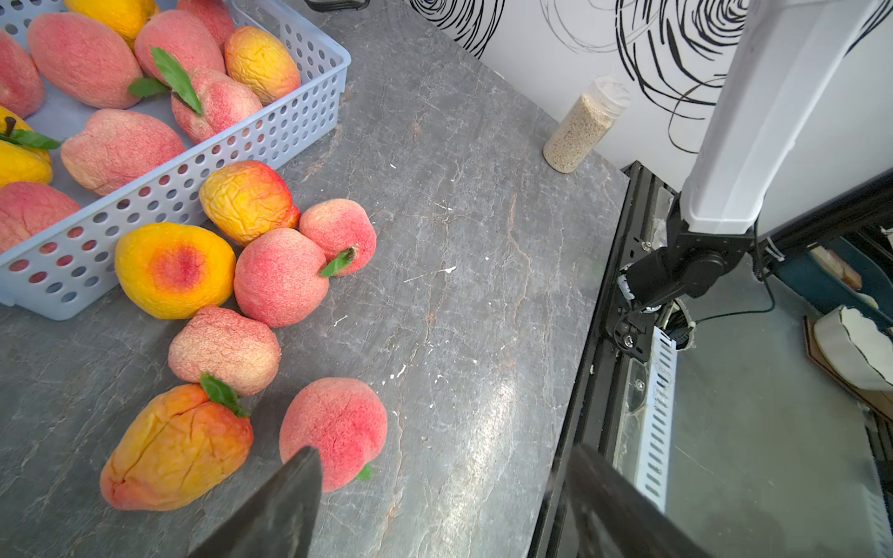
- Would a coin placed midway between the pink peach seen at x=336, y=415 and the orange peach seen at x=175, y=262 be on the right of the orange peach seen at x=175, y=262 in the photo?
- yes
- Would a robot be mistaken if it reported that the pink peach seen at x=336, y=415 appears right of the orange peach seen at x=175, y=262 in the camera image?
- no
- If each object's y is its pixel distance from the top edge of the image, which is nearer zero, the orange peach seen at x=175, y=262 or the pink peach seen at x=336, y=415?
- the orange peach
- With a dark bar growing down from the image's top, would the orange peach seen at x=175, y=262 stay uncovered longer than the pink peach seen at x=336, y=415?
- no
